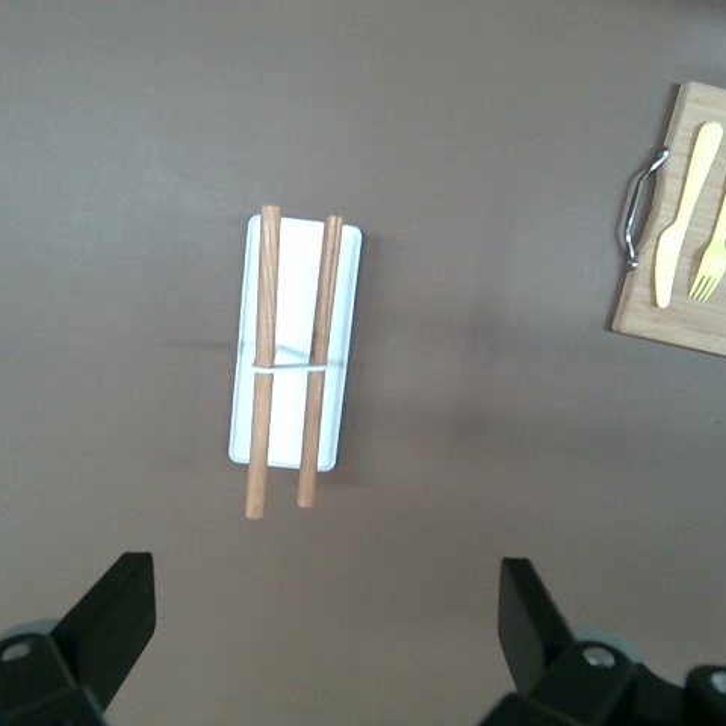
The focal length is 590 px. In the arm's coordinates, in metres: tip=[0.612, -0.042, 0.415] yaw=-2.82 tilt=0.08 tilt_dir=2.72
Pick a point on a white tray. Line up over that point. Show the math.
White tray: pixel (301, 235)
Where the gripper would land: (328, 376)
Offset right in the image ≈ -0.022 m
Offset up in the image ≈ 0.131 m
Image right, in the arm's axes = (cos(yaw), sin(yaw)) = (cos(-2.82), sin(-2.82)) = (-0.949, -0.316)
Image up, in the arm's axes = (-sin(yaw), cos(yaw)) = (0.316, -0.949)
Move = offset right · image right + offset up · image up = -0.022 · (-0.949, -0.316) + 0.131 · (0.316, -0.949) = (0.062, -0.117) m
New position = tip + move = (0.612, -0.042) + (0.062, -0.117) = (0.674, -0.159) m
Distance to move = √(0.062² + (-0.117)²) = 0.132 m
Already lined up (within 0.02 m)? 0.132 ≥ 0.02, so no
